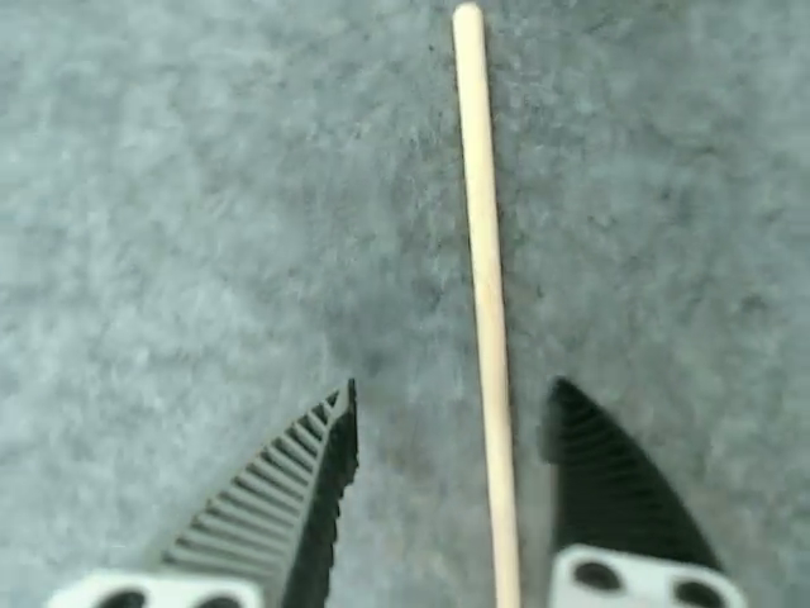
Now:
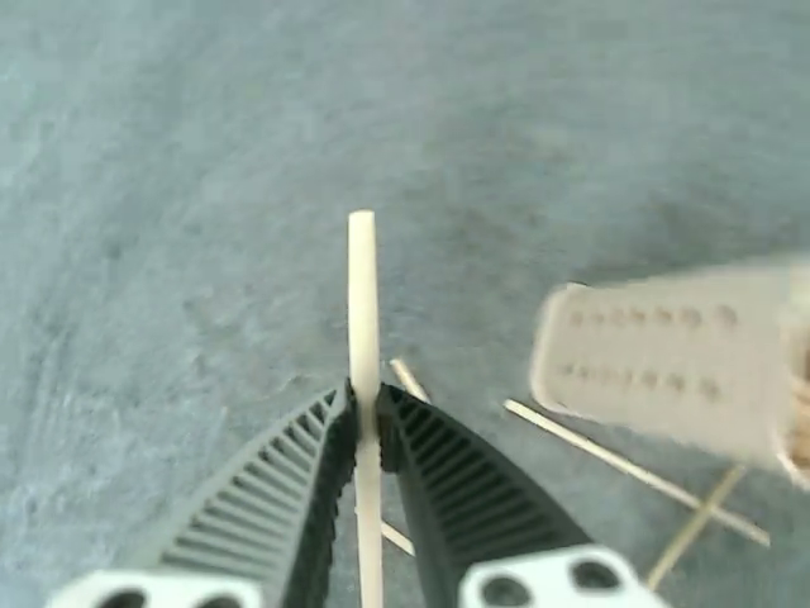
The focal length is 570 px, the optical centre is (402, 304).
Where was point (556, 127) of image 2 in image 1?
out of view
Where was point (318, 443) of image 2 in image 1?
on the gripper
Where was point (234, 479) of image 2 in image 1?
on the gripper
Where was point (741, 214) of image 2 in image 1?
out of view
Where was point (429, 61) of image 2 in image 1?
out of view
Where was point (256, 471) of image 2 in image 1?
on the gripper
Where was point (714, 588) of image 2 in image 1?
out of view
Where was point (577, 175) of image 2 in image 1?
out of view
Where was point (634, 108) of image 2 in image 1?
out of view
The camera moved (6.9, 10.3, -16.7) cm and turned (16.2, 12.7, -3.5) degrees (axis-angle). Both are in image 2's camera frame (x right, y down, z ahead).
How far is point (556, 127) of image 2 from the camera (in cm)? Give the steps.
Match in image 1: out of view, so can't triangulate
Depth by eye ≈ 32.6 cm
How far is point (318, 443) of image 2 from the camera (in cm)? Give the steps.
Match in image 1: it moves with the camera, so can't triangulate
Depth by eye ≈ 10.6 cm
